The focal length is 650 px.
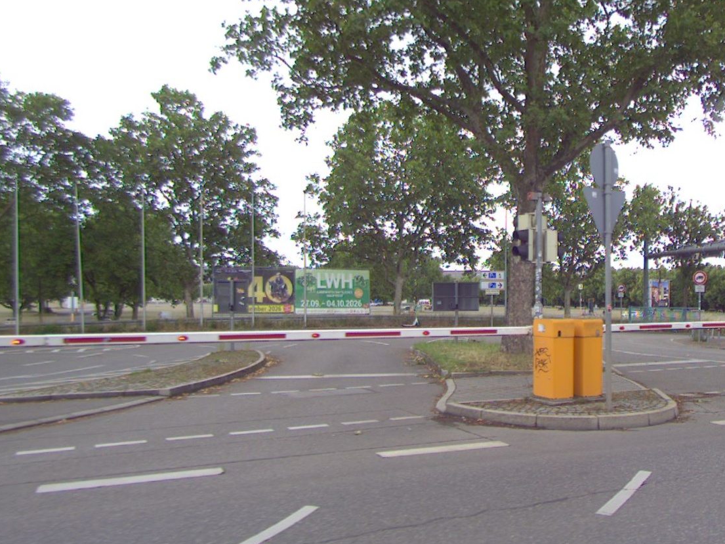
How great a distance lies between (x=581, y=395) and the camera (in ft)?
28.6

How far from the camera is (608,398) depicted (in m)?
8.39

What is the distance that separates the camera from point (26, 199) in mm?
42420

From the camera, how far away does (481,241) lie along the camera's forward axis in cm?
4782

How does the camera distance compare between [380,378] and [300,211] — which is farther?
[300,211]

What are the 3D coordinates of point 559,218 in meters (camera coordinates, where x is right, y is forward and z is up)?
(13.25, 42.36, 3.52)

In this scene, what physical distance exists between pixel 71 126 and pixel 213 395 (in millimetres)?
32595

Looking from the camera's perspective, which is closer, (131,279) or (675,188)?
(131,279)

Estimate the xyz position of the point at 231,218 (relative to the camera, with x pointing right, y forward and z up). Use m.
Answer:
(-7.99, 42.04, 3.20)

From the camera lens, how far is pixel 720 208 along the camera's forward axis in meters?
46.4

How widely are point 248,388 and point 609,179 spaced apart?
6940 millimetres

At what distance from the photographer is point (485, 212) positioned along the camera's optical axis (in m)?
44.4

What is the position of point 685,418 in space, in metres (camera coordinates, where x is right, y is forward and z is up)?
(4.23, 7.93, -1.85)

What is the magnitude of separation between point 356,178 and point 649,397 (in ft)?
103

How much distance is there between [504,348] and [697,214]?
1460 inches

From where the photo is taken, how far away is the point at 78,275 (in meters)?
37.7

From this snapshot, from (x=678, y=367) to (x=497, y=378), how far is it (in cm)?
566

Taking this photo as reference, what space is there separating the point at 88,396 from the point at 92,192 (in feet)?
101

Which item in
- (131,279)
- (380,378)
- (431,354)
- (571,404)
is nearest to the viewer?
(571,404)

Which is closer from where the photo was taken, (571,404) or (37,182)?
(571,404)

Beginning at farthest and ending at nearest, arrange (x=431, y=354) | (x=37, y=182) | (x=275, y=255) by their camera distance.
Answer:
(x=275, y=255) → (x=37, y=182) → (x=431, y=354)

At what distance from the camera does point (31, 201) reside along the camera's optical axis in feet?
127

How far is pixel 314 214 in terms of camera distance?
152 feet
